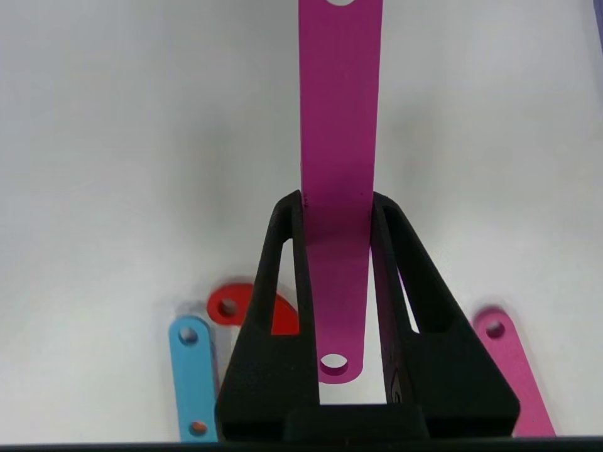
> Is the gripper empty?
No, it isn't.
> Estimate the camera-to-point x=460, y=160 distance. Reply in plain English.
Depth: 18.6 cm.
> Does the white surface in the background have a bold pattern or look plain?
The white surface looks plain, with only soft shadows on it.
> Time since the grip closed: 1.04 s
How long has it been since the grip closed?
It has been 1.04 s since the grip closed.
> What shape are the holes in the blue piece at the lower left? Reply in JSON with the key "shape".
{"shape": "round"}
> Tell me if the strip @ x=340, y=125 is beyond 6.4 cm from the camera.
yes
